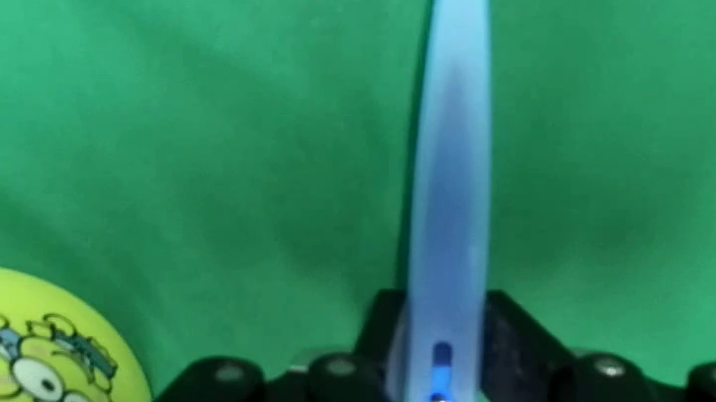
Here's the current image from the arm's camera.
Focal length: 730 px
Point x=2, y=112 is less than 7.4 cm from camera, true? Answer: no
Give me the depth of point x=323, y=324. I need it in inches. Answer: 7.1 in
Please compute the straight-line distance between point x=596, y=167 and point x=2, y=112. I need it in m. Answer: 0.138 m
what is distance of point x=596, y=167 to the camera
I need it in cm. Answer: 17.7 cm
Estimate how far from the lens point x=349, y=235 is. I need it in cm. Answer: 17.5 cm
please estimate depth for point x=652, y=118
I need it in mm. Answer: 175 mm
